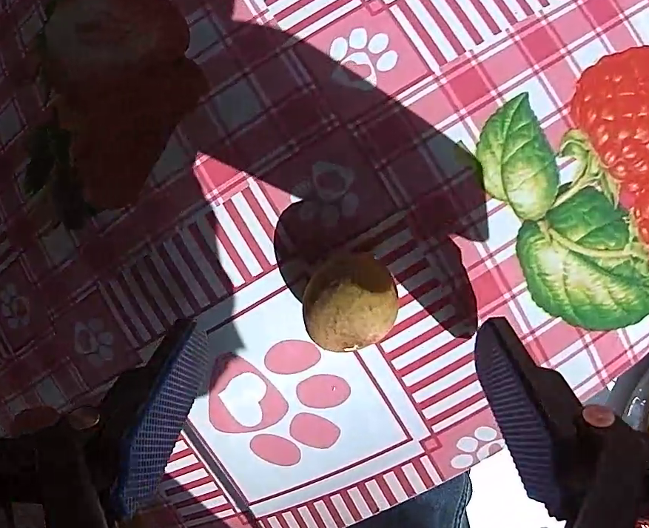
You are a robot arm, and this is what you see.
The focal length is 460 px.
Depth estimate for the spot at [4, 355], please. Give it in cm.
I'd say 17.0 cm.
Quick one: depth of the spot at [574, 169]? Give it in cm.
Estimated at 12.7 cm.
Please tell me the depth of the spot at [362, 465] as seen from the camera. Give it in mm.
154 mm from the camera.
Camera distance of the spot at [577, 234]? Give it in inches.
I'd estimate 5.1 in.
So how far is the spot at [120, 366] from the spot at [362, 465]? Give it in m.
It's about 0.097 m.
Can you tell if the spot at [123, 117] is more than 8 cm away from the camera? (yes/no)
yes
